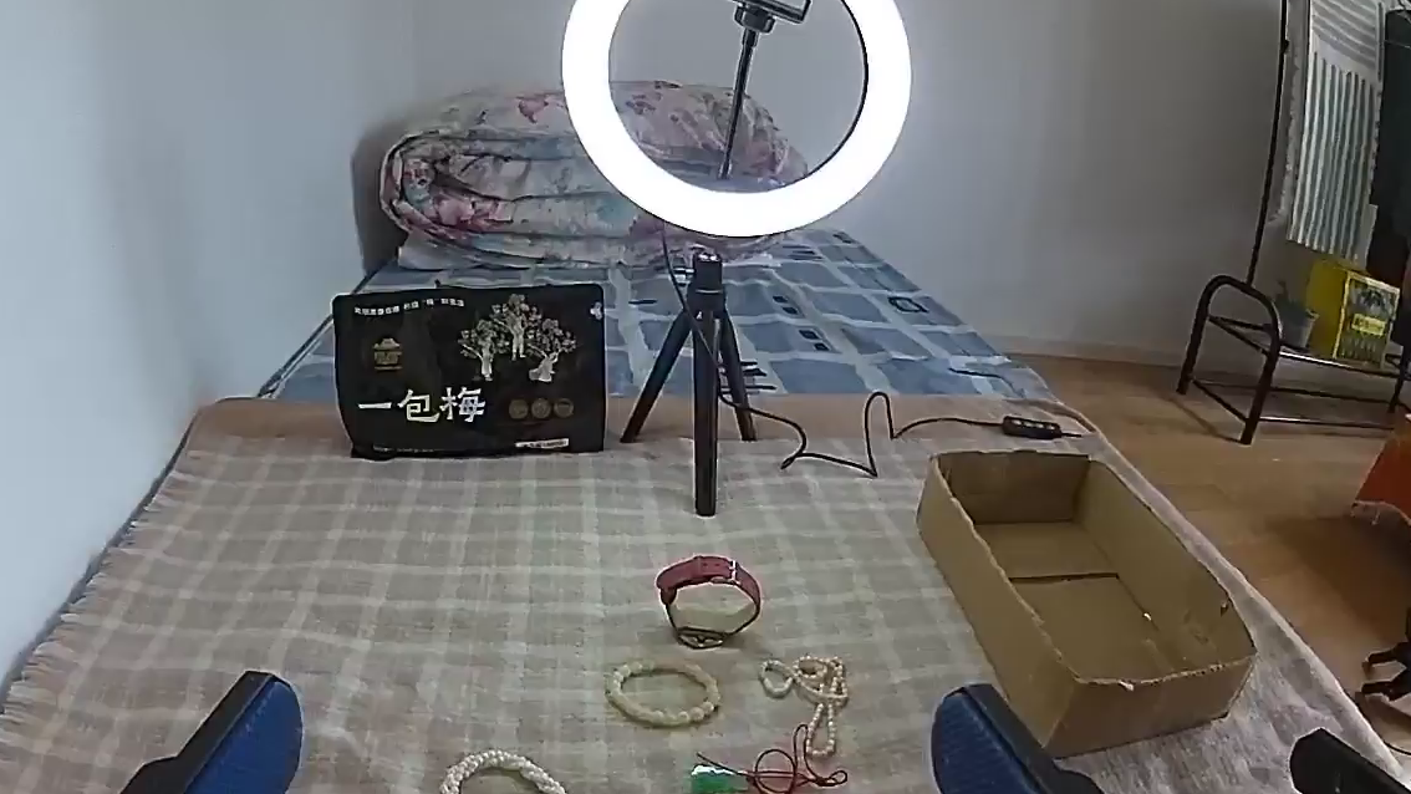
Bucketing x into two bins where bin 0 is the left half, which does the black snack bag at (x=474, y=373) fall in, column 0 or column 1?
Column 0
Reading the picture upward from its lower edge, which comes last, the tripod at (x=711, y=380) or the red-strap watch at (x=707, y=600)?
The tripod
Which way should the wrist camera pan, left or right, to push the empty cardboard box at (x=1078, y=591) out of the image soonest?
Left
